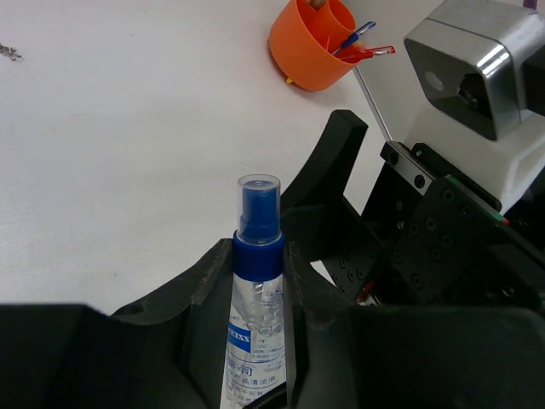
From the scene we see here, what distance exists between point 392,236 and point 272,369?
0.294 ft

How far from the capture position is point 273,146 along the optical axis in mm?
496

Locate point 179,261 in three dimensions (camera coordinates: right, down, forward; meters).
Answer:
(-0.095, 0.054, 0.351)

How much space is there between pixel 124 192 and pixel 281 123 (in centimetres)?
27.5

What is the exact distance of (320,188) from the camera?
0.569 feet

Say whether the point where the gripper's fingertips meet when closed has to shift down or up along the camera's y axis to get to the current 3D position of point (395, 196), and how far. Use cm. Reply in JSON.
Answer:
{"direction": "up", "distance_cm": 2.4}

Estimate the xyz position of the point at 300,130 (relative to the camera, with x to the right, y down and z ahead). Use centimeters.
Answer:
(5.1, -12.9, 54.6)

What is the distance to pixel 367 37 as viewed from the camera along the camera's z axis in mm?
800

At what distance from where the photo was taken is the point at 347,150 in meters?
0.16

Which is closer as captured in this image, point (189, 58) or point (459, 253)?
point (459, 253)

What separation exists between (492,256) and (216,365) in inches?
3.79

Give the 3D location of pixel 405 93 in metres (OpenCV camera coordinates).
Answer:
(0.317, -0.270, 0.768)

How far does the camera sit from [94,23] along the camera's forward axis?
15.39 inches

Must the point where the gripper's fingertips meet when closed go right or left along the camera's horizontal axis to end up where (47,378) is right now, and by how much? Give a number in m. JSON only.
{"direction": "left", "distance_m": 0.016}

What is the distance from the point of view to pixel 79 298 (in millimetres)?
287

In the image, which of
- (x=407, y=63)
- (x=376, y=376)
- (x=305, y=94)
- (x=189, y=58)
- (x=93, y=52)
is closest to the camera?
(x=376, y=376)

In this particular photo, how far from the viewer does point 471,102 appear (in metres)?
0.12

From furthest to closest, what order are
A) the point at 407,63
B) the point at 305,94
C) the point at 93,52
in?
the point at 407,63
the point at 305,94
the point at 93,52

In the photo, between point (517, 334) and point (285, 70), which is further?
point (285, 70)

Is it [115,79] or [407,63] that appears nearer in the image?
[115,79]

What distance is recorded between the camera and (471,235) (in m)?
0.12

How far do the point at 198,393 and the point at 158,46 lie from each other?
18.05 inches

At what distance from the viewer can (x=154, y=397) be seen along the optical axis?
0.194 ft

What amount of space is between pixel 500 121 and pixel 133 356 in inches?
5.24

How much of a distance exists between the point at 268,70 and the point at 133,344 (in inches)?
22.25

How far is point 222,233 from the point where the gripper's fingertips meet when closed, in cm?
25.0

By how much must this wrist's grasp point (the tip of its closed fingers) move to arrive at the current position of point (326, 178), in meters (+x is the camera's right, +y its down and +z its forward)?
(0.035, -0.033, 0.021)
